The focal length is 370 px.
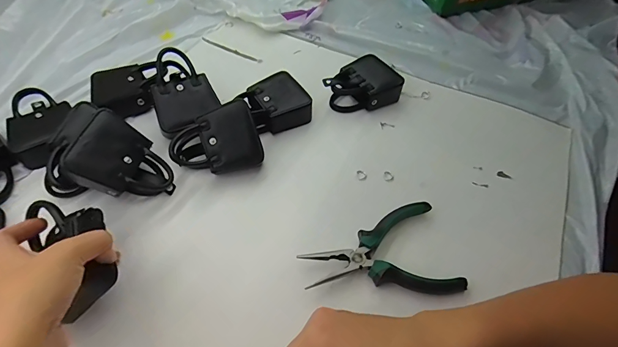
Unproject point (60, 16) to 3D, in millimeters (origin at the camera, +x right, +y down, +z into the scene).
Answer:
(-401, -254, 595)

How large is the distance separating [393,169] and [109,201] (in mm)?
323

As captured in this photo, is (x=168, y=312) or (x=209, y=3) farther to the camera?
(x=209, y=3)

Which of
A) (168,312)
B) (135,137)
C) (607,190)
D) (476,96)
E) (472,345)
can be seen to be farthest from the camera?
(476,96)

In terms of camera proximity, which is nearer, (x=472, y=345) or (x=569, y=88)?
(x=472, y=345)

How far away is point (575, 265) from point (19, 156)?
0.615 metres

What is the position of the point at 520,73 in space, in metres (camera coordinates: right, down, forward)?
(0.326, -0.155, 0.568)

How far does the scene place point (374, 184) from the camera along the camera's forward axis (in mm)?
438

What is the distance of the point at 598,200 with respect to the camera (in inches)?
16.94

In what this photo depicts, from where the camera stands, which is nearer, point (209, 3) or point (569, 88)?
point (569, 88)

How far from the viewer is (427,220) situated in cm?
40.8

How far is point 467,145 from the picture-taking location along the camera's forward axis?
1.531 ft

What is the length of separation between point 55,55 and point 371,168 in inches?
19.62

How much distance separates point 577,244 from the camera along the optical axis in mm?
395

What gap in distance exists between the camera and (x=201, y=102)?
17.79 inches

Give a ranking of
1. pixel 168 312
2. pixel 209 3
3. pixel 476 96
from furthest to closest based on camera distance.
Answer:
1. pixel 209 3
2. pixel 476 96
3. pixel 168 312

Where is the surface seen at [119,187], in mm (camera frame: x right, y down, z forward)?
(-191, 15, 372)

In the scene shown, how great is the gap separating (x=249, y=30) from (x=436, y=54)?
1.010ft

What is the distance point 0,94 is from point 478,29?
74.4 cm

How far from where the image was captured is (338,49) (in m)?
0.596

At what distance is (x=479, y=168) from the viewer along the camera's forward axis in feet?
1.486

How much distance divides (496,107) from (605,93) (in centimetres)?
17.4

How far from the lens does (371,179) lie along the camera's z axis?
44.1 cm
